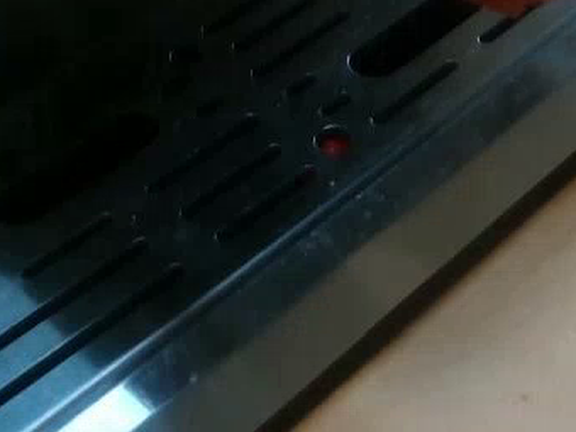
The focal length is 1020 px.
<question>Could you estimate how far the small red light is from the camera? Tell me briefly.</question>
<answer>Depth: 30.2 centimetres.</answer>
